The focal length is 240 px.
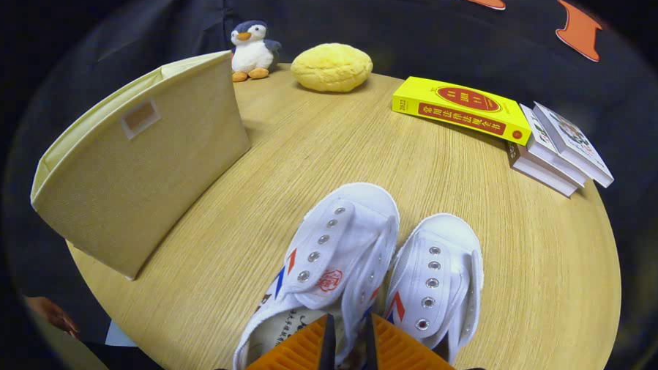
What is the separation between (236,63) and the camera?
54.1 centimetres

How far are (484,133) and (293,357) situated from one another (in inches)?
18.71

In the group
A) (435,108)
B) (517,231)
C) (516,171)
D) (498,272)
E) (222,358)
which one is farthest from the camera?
(435,108)

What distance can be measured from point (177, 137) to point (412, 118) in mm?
367

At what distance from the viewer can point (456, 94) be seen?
1.307 feet

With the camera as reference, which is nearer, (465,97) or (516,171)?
(516,171)

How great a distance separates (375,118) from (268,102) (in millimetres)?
230

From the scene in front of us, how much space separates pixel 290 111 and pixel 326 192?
0.24 meters

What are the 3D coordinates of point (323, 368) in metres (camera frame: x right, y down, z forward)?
(-0.005, 0.088, 0.073)

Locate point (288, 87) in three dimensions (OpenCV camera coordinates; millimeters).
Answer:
(-100, -266, 522)

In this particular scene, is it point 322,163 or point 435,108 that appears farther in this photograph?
point 435,108

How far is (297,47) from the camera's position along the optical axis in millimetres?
742

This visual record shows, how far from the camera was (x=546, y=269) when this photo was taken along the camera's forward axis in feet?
0.58

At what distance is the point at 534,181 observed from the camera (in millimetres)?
287

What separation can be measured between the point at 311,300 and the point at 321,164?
0.725 ft

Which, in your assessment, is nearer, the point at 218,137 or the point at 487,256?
the point at 487,256

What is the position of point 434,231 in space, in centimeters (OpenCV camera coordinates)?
(8.7, 4.3, 18.2)

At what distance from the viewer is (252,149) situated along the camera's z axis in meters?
0.35

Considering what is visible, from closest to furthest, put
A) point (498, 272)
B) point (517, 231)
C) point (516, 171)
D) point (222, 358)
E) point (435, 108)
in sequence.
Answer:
point (222, 358)
point (498, 272)
point (517, 231)
point (516, 171)
point (435, 108)

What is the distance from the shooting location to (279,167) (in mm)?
316

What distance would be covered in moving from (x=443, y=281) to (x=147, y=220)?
0.28 m

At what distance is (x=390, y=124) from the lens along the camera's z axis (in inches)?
15.15

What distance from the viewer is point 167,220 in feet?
0.75
